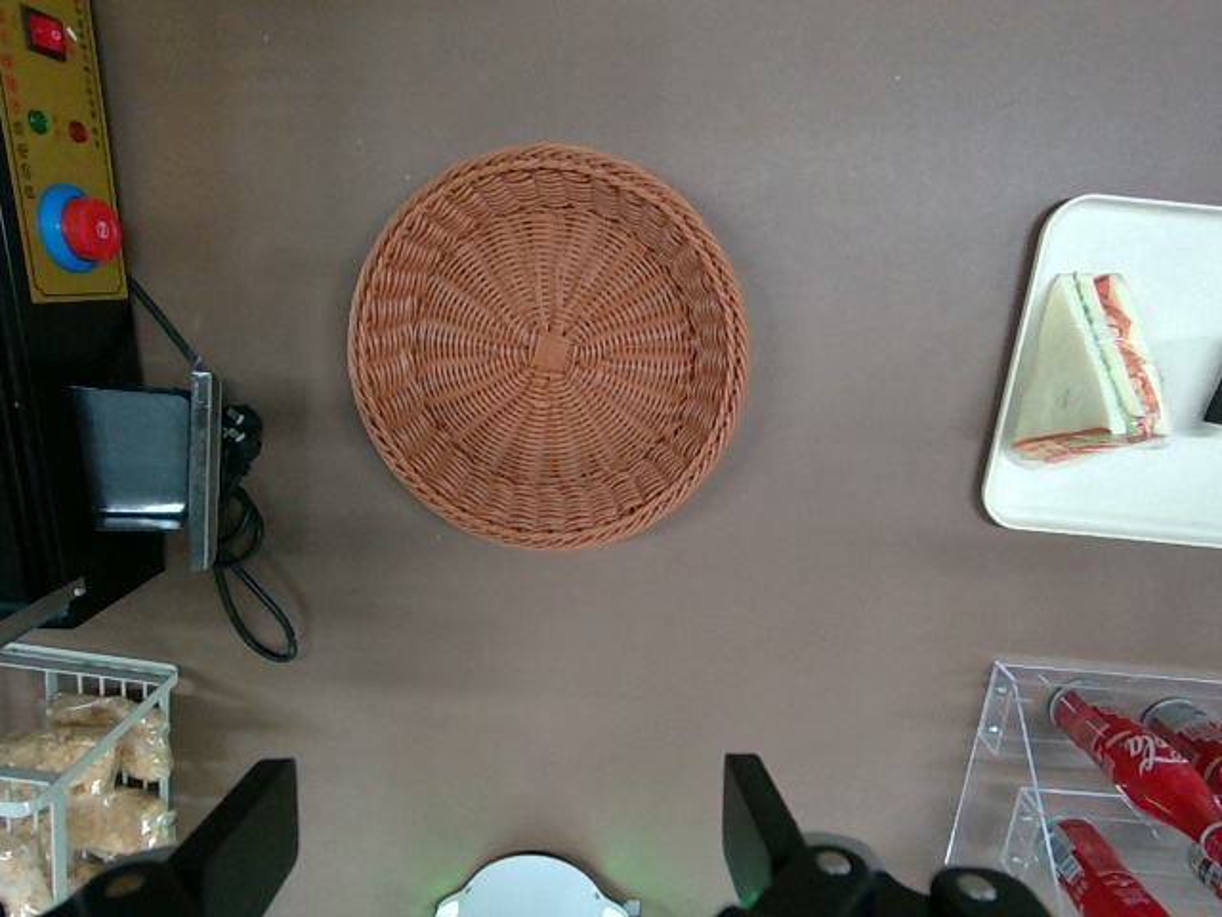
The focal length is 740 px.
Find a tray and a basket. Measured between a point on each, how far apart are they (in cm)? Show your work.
Tray: at (1142, 495), depth ≈ 61.8 cm
Basket: at (548, 325), depth ≈ 57.3 cm
Difference in the image plane ≈ 51.2 cm
Depth difference = 61.8 − 57.3 = 4.5 cm
Total distance = √(difference in the image plane² + depth difference²) = √(51.2² + 4.5²) = 51.4 cm
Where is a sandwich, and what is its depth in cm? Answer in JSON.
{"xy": [1093, 390], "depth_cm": 51.7}
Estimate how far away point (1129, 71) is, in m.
0.536
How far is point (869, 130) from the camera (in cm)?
54.9
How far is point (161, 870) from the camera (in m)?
0.105
